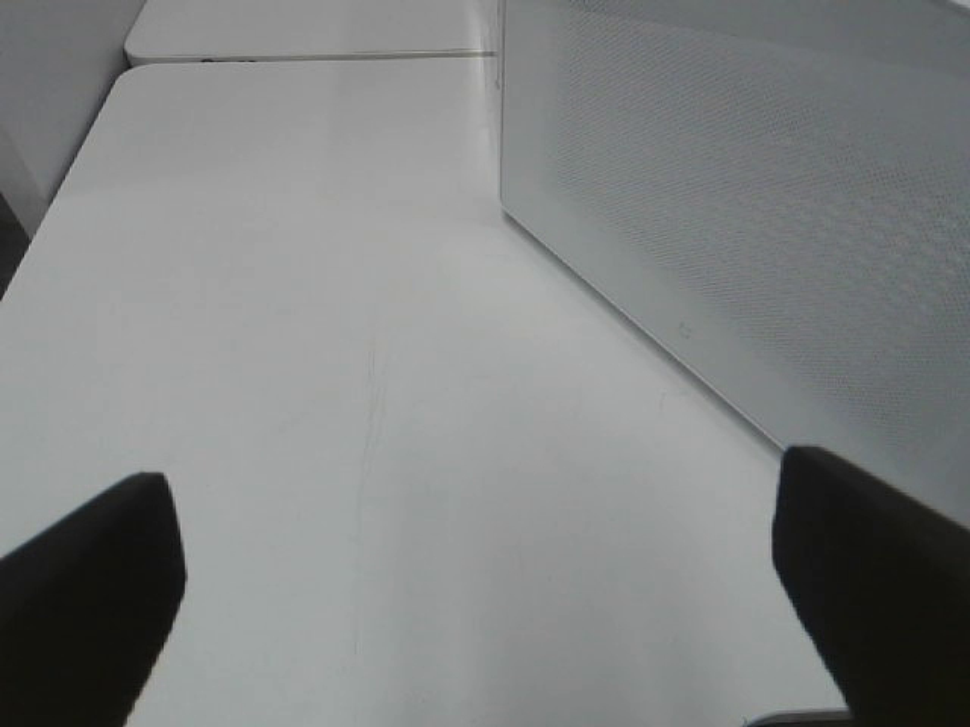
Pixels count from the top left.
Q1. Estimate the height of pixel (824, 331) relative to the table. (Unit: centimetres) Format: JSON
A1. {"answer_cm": 9.6}

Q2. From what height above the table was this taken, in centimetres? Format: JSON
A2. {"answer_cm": 35.6}

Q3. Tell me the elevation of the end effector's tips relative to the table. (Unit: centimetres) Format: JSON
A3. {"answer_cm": 24.4}

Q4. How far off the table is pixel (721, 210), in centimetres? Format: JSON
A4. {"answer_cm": 11.9}

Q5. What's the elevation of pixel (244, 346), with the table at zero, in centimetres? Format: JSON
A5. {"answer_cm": 0.0}

